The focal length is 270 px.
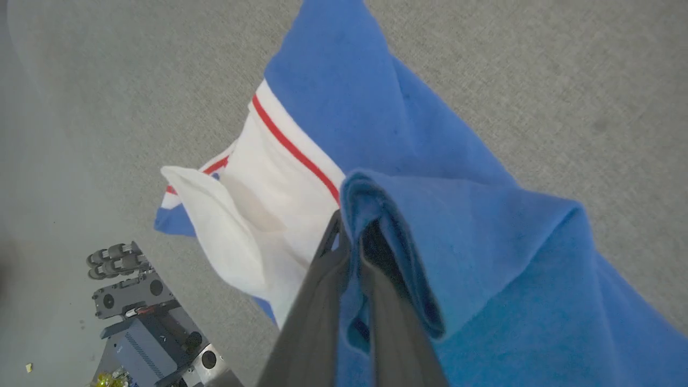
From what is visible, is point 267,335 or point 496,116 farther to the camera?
point 267,335

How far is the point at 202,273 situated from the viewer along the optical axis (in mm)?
178

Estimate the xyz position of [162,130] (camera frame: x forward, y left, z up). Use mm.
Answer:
(184, 128, 43)

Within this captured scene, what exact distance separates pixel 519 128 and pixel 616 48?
0.065 metres

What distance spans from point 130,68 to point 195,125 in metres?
0.080

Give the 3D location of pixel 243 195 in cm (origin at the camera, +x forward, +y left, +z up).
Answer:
(15.2, 5.7, -0.2)

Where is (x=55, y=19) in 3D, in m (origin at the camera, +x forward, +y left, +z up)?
(0.221, 0.261, 0.156)

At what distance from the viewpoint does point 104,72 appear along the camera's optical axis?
200mm

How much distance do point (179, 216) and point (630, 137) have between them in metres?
0.253

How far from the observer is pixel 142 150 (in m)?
0.190

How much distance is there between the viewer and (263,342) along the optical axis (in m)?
0.166

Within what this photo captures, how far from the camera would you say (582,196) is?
124mm

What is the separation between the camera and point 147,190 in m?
0.191

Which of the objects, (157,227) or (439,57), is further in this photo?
(157,227)

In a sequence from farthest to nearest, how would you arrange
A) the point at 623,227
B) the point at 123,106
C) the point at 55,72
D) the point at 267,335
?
the point at 55,72
the point at 123,106
the point at 267,335
the point at 623,227

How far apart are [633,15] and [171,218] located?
0.287 metres

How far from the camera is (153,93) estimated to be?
18.5 cm

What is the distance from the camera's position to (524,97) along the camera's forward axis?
132 mm

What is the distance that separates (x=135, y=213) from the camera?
19.5 centimetres

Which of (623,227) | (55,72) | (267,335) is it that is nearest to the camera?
(623,227)

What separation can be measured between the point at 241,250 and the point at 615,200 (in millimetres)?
184

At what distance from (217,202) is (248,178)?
2.2 cm
